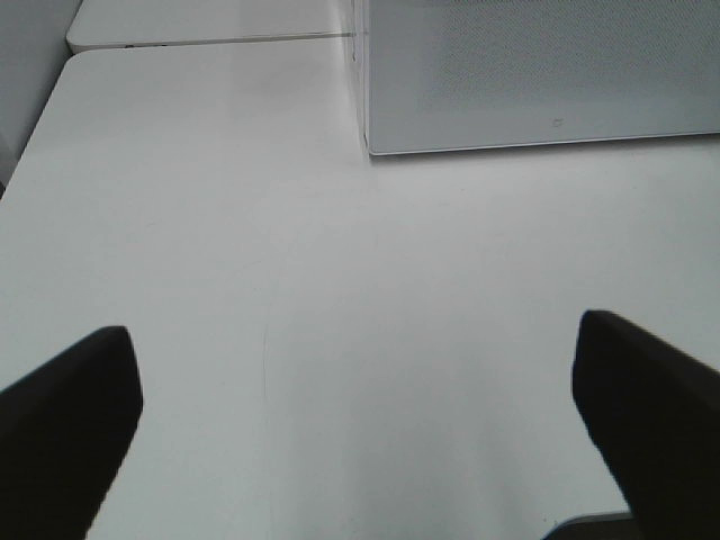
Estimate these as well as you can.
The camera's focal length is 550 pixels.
Input: Is the spot at pixel (479, 488) nearer to the point the photo was taken from than the spot at pixel (701, 264)? (yes/no)
Output: Yes
Input: Which is farther out, the spot at pixel (539, 510) or the spot at pixel (696, 61)?
Output: The spot at pixel (696, 61)
Input: How far from the camera would you say the spot at pixel (480, 110) is?
Output: Around 19.9 in
Input: How far is the spot at pixel (539, 510) from the spot at pixel (701, 264)?
Output: Around 10.0 in
Input: What depth does the camera see the spot at pixel (503, 298) at?
Output: Around 17.5 in
Input: the camera and the spot at pixel (192, 213) less than 38 in apart? (yes/no)
Output: Yes
